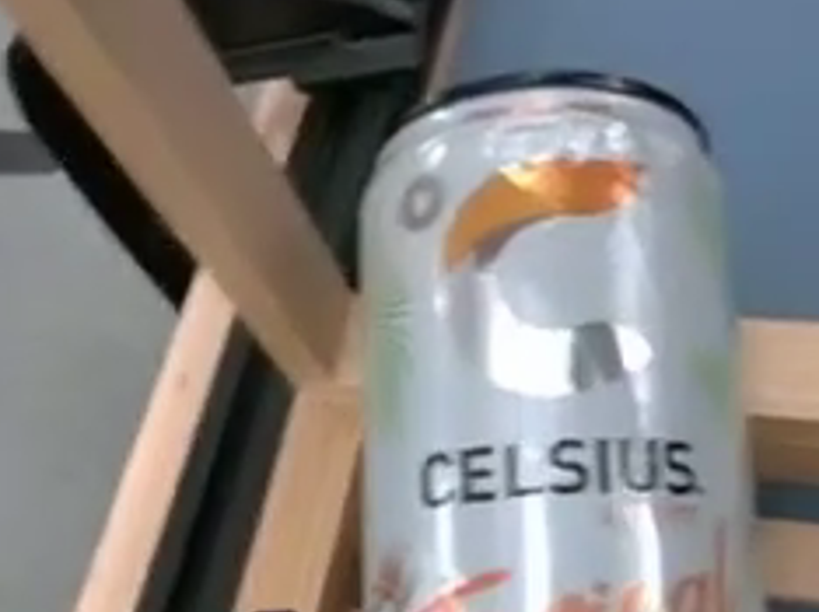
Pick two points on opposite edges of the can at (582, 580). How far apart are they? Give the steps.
Real size ≈ 5.2 cm
Edges: (366, 588), (757, 574)
Size in pixels = √((757 - 366)² + (588 - 574)²) = 391 px
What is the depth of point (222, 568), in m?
0.217
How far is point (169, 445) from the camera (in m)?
0.229
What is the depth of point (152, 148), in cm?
15.9
